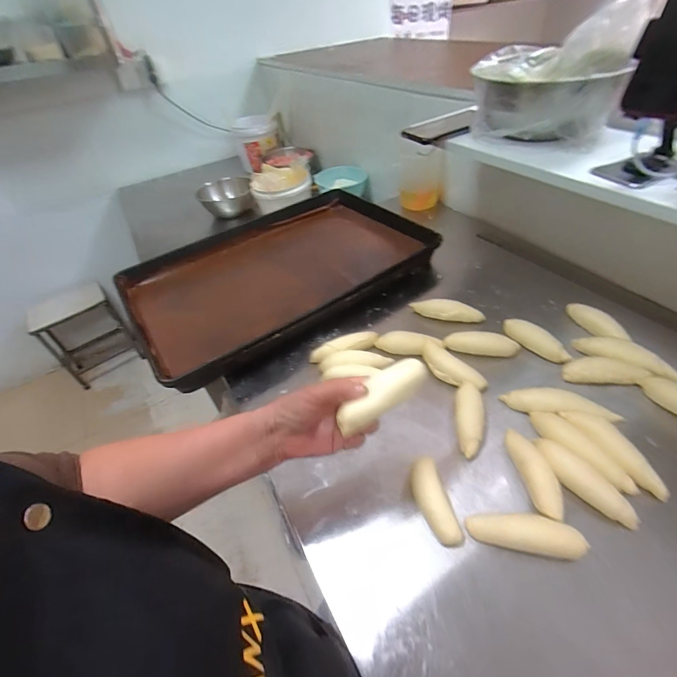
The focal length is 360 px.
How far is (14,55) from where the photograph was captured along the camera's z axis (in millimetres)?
1142

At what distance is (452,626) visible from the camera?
0.354 m

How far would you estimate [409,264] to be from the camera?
28.62 inches

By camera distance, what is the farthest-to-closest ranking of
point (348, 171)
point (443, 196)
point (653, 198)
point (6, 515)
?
point (348, 171) → point (443, 196) → point (653, 198) → point (6, 515)

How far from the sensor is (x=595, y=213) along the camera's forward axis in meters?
0.660

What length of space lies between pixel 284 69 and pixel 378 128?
1.817 feet

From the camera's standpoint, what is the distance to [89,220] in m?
1.585

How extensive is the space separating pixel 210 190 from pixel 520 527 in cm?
135.0

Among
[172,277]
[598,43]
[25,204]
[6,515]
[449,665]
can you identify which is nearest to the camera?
[6,515]

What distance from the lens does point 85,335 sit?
6.157 feet

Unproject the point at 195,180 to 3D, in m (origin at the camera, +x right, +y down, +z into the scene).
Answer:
(-0.608, -0.679, 1.551)

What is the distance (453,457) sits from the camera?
488 mm

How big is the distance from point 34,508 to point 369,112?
142.4 cm

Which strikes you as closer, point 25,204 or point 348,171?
point 348,171

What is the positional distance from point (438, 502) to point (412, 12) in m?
2.686

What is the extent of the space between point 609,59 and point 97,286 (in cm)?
193.9

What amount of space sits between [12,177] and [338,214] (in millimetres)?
1361

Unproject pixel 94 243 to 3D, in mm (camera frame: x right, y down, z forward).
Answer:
(-1090, -426, 1641)

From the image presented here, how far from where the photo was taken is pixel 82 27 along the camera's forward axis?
1123 millimetres

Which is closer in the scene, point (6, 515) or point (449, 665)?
point (6, 515)

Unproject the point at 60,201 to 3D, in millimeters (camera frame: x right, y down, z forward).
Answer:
(-1142, -567, 1510)

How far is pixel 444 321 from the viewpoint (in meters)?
0.659

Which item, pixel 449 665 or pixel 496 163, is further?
pixel 496 163
